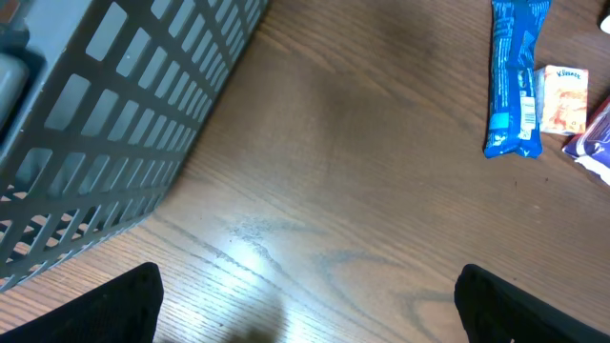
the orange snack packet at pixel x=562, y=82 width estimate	5.3 cm
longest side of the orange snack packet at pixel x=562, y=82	7.7 cm
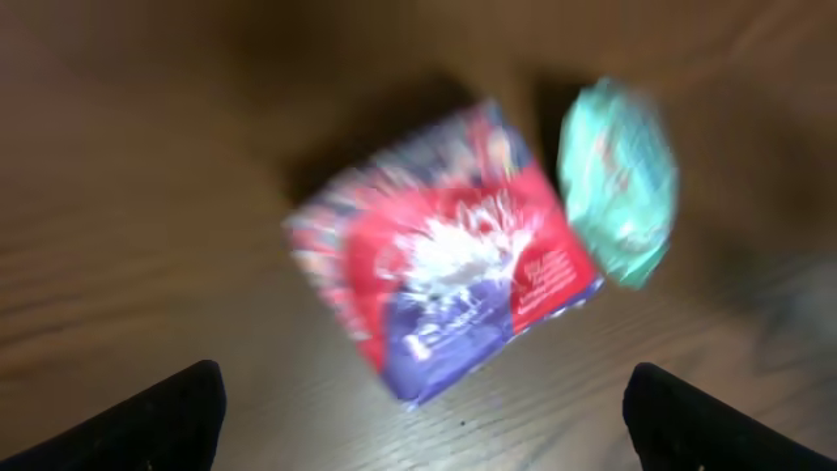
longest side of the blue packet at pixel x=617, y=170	13.0 cm
